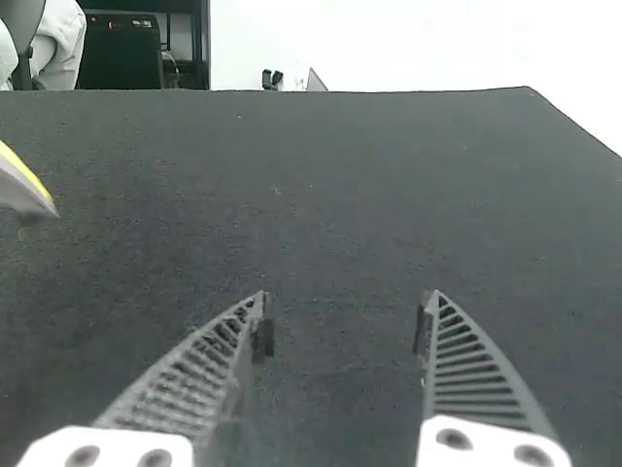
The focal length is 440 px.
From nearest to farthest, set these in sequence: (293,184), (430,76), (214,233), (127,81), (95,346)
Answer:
(95,346), (214,233), (293,184), (430,76), (127,81)

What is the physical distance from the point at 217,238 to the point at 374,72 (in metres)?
0.592

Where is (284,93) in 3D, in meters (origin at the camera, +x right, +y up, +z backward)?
(-0.019, 0.118, -0.384)

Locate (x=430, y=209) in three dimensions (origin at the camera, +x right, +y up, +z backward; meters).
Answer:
(0.083, 0.013, -0.293)

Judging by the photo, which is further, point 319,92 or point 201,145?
point 319,92

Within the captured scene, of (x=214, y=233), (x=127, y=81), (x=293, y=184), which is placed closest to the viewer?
(x=214, y=233)

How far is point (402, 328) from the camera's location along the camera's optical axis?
8.97 inches

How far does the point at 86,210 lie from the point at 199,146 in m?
0.091

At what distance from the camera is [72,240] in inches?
9.83

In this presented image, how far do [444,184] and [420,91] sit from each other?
13.4cm

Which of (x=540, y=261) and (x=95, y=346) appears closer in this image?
(x=95, y=346)

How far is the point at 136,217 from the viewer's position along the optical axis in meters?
0.266

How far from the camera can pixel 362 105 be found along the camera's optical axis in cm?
38.0

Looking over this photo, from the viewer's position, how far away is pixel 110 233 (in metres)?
0.256

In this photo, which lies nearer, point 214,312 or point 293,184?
point 214,312

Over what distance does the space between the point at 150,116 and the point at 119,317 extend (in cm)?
18.2

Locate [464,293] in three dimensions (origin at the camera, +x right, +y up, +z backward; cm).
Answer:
(8.9, -3.6, -24.7)

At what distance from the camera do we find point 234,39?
97.6 cm

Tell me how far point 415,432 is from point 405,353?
0.037m

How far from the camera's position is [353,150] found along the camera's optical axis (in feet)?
1.091

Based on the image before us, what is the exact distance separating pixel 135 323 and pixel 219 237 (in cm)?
6.8

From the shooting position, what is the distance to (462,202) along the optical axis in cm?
30.0

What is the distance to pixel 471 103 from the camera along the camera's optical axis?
1.311 ft
